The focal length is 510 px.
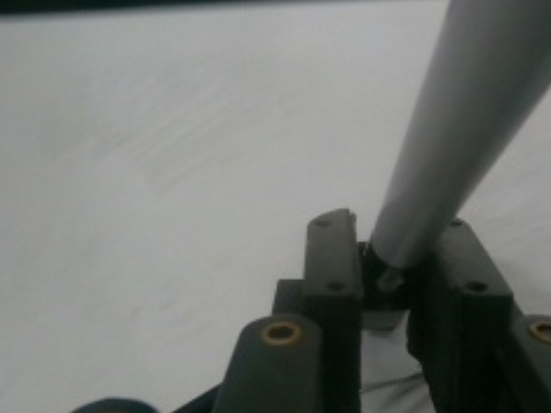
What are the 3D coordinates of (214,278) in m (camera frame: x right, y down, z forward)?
(-0.018, 0.022, 0.157)

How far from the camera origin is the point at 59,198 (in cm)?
22.1

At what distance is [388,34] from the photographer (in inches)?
6.02

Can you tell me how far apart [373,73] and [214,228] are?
0.07 meters

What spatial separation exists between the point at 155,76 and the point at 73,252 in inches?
2.98

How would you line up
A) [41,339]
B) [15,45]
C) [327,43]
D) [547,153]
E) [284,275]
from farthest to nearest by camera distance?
[15,45] → [41,339] → [327,43] → [284,275] → [547,153]

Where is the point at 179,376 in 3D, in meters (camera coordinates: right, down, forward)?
(-0.028, 0.050, 0.152)

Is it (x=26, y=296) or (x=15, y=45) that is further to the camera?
(x=15, y=45)

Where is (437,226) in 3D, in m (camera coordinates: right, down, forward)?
(0.023, 0.003, 0.071)

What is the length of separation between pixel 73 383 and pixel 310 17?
0.15m

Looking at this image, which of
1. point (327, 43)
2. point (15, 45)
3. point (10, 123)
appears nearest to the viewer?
point (327, 43)

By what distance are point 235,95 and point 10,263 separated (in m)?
0.12

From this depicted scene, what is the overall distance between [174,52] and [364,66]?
0.09m

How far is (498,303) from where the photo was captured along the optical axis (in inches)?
2.72

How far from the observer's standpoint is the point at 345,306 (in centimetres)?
7.5

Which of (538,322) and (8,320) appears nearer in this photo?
(538,322)

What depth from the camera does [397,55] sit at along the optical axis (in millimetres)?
148

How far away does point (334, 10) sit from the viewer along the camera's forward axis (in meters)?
0.17

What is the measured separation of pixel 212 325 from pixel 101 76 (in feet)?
0.45

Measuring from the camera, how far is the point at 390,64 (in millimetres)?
149

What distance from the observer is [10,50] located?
299 millimetres

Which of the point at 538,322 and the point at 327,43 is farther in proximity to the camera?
the point at 327,43

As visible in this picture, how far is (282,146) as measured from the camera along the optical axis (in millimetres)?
161
